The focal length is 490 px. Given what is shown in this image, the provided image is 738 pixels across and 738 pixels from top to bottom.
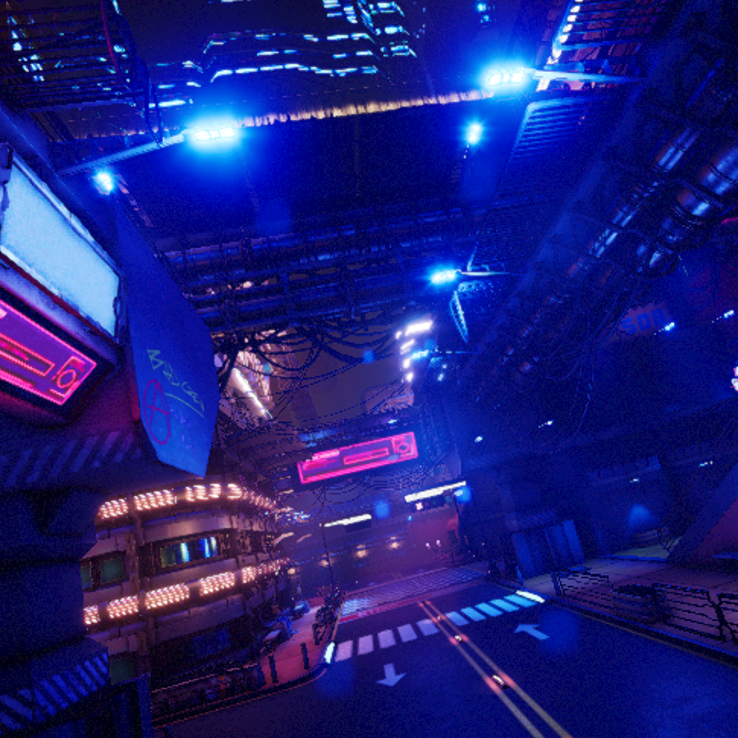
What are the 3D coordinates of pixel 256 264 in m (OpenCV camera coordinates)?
(-4.72, -4.38, 21.97)

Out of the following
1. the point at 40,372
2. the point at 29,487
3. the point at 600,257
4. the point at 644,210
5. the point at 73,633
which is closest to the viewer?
the point at 40,372

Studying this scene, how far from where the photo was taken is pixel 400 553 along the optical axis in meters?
69.2

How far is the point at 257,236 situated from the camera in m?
22.9

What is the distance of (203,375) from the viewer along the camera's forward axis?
16.4 metres

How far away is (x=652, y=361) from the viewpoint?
107 ft

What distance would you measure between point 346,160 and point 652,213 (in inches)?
466

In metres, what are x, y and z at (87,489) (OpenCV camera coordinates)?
(-6.69, 2.95, 12.07)

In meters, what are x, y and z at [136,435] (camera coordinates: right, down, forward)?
(-4.84, 1.46, 10.60)

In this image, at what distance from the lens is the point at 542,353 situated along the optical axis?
20.9m

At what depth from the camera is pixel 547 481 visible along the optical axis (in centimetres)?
3185

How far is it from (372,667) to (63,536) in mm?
12480

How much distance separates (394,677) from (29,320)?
1531 centimetres

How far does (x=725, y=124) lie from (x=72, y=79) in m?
12.2

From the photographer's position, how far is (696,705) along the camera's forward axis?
8893 millimetres

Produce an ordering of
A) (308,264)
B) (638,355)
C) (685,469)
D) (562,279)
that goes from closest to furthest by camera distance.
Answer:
(562,279), (308,264), (685,469), (638,355)

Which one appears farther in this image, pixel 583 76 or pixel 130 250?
pixel 130 250

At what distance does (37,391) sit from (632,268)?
606 inches

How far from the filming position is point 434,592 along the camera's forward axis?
33.3 meters

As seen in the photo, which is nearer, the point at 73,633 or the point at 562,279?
the point at 73,633

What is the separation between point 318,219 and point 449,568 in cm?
3735

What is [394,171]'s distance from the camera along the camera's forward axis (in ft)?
70.1
